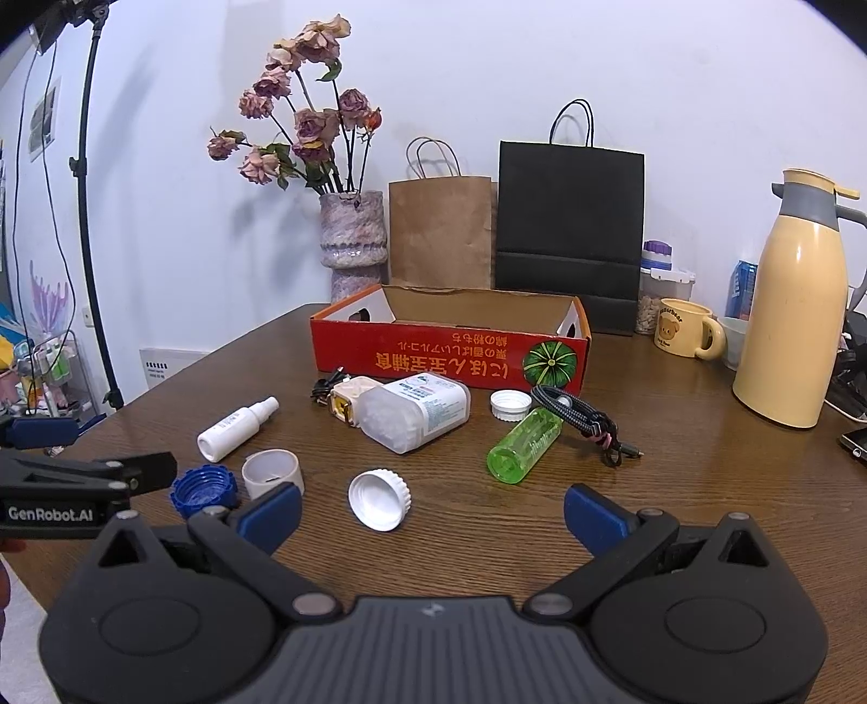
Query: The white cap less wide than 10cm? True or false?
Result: True
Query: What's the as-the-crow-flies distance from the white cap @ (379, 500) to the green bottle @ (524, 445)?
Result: 11.7cm
